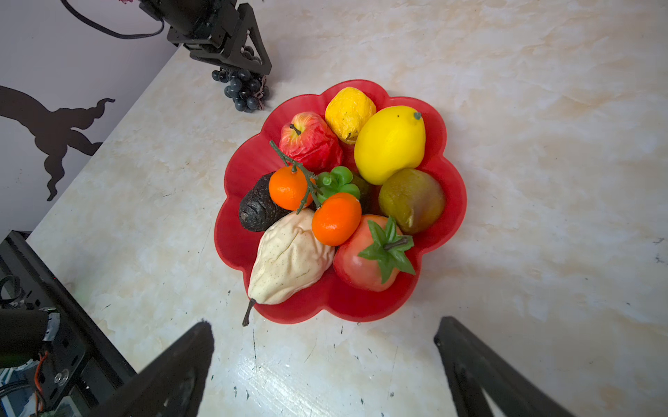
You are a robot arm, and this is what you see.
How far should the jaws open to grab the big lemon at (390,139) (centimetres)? 6.9 centimetres
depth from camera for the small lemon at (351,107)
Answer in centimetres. 24.8 centimetres
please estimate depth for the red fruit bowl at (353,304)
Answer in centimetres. 19.0 centimetres
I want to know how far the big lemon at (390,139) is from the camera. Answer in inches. 8.0 inches
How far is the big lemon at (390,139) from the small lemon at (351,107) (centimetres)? 6.9 centimetres
